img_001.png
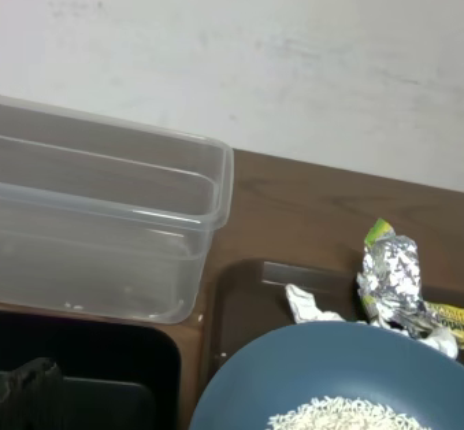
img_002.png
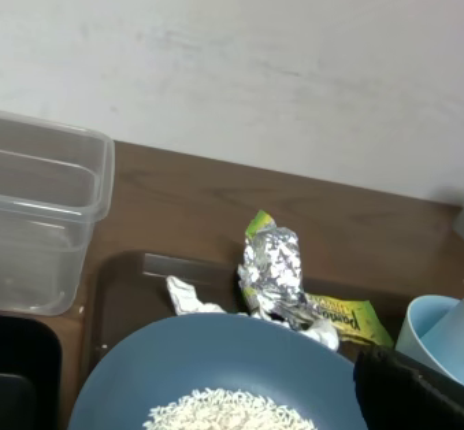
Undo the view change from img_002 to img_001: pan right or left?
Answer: Right
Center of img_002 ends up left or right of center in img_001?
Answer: Right
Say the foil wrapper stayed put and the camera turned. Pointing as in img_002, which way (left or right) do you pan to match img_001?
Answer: Left
